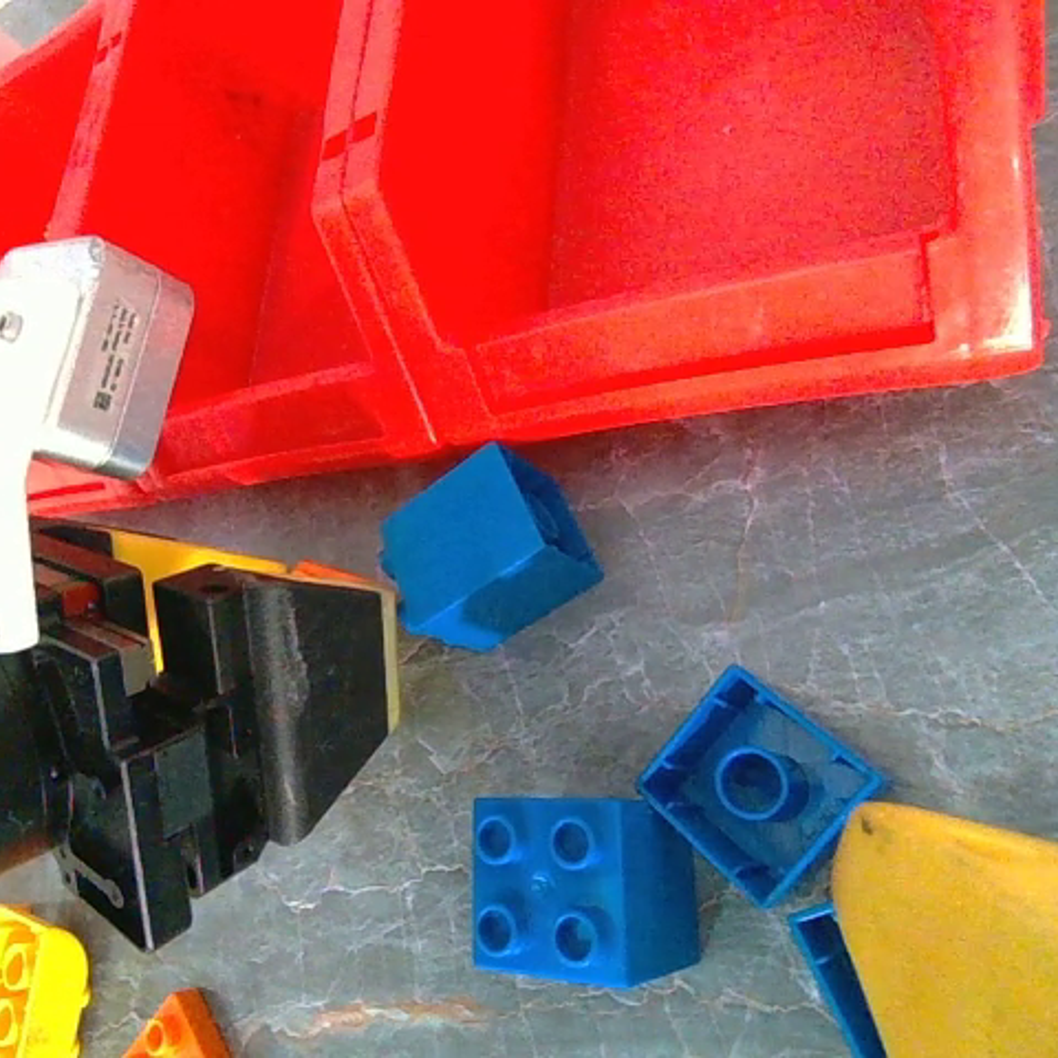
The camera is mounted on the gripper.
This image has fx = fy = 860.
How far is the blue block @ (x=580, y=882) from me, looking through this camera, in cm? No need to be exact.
16
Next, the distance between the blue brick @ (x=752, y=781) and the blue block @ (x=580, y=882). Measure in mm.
40
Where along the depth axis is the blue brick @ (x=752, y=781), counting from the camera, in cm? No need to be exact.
17
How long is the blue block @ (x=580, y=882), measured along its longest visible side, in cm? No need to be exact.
5
